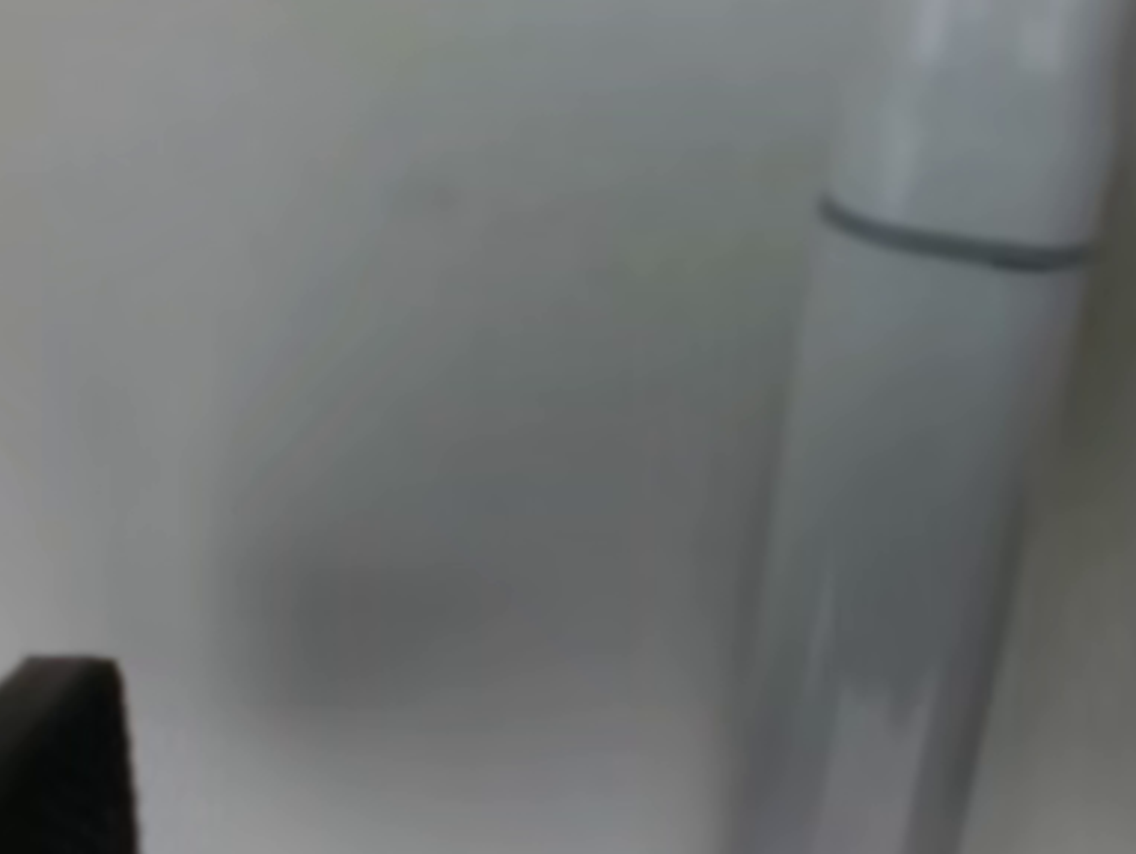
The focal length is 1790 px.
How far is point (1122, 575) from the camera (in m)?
0.129
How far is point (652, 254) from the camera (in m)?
0.125
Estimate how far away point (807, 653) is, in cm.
12.5
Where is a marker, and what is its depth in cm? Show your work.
Pixel: (941, 459)
Edges: (813, 245), (1081, 304)
Apparent size = √((1081 − 813)² + (304 − 245)²) = 274 px
True size ≈ 1.8 cm
Depth = focal length × true size ÷ apparent size = 1790 × 1.8 ÷ 274 = 11.8 cm
